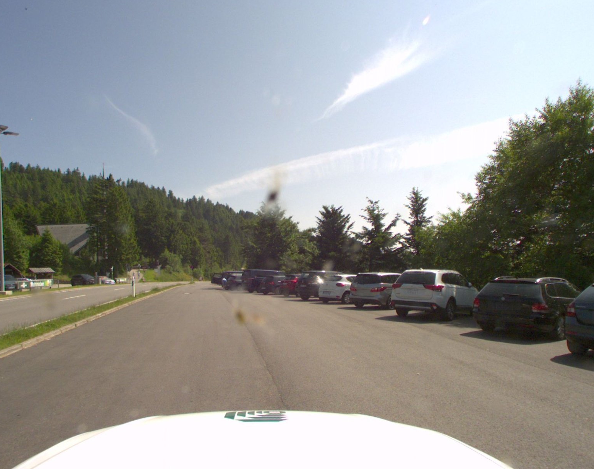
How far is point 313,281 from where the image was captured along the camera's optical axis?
817 inches

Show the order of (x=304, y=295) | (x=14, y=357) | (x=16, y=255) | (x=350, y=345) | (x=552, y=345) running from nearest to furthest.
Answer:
(x=14, y=357), (x=350, y=345), (x=552, y=345), (x=304, y=295), (x=16, y=255)

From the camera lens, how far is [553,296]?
9688mm

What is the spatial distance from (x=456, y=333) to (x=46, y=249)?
7142 cm

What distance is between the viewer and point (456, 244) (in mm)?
20426

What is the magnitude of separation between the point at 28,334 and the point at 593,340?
1085cm

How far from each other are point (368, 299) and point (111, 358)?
11.7 metres

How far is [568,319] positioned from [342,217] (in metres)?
27.3

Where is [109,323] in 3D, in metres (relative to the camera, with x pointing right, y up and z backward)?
(-5.63, -2.60, -10.39)

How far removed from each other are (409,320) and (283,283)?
13496mm

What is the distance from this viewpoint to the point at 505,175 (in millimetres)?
16693

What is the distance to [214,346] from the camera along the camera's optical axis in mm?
7284

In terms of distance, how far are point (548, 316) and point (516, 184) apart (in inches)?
335

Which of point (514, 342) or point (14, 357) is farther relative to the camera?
point (514, 342)

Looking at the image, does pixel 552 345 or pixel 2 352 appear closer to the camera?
pixel 2 352

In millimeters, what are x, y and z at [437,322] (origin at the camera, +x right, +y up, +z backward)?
(4240, -2716, -12032)

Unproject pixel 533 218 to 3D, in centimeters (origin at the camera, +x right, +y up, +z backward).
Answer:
(992, 60, -1761)

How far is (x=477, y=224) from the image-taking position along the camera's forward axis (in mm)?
18872

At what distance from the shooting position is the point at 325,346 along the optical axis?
7.51 m

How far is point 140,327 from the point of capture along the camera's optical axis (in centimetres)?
963

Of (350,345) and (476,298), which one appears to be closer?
(350,345)

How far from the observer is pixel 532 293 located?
31.0 ft

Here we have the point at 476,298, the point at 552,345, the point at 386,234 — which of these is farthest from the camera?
the point at 386,234
